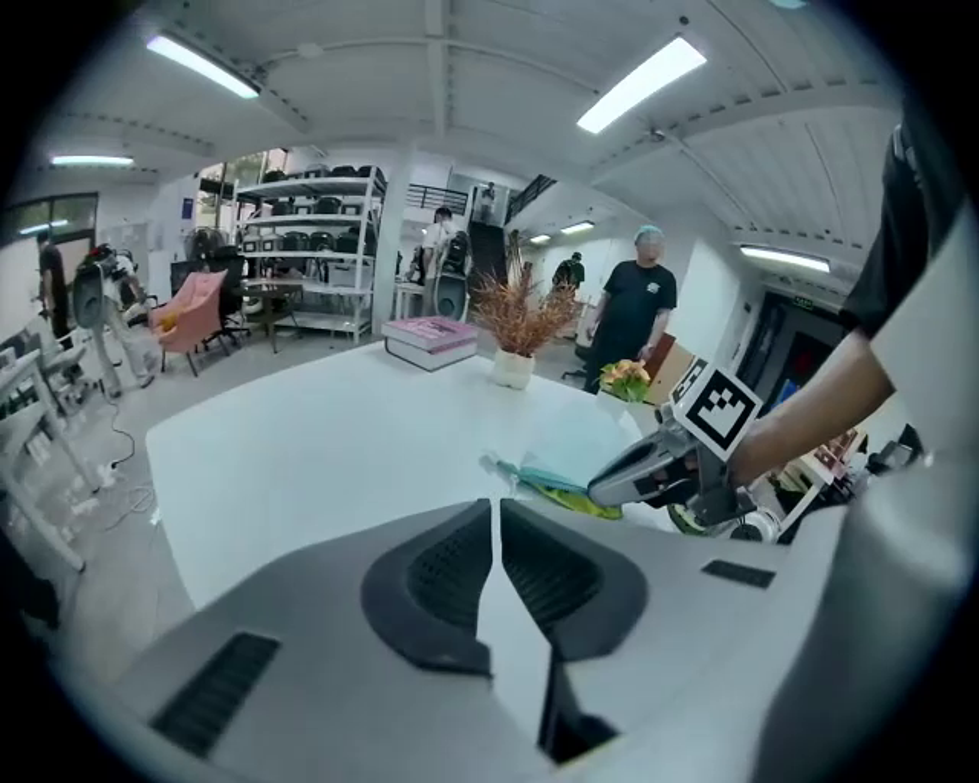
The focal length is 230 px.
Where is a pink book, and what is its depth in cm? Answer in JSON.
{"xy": [433, 332], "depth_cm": 51.2}
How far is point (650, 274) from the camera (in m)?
1.206
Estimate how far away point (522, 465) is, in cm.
30.5
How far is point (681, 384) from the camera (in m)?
0.198
